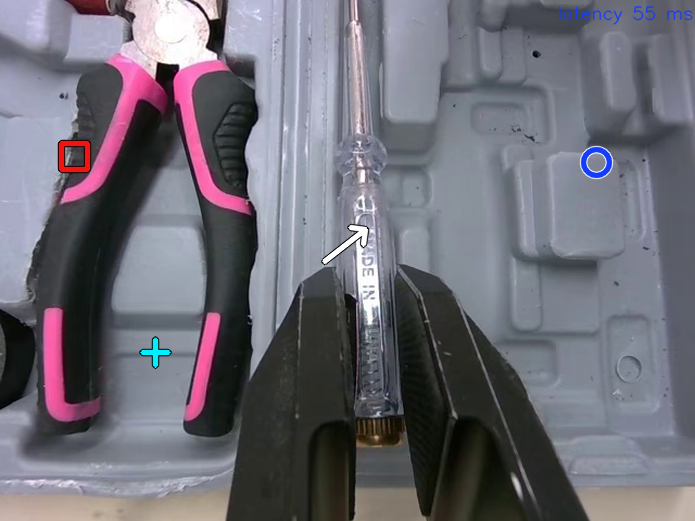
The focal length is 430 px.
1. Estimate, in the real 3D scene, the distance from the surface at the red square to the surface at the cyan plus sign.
About 2.3 inches apart.
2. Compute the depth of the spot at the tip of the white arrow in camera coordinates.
4.2 inches, roughly.
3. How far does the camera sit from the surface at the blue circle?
About 4.7 inches.
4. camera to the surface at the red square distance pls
Roughly 4.6 inches.
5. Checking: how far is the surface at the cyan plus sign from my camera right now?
Around 4.9 inches.
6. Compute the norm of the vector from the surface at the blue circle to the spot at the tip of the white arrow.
They're about 2.7 inches apart.
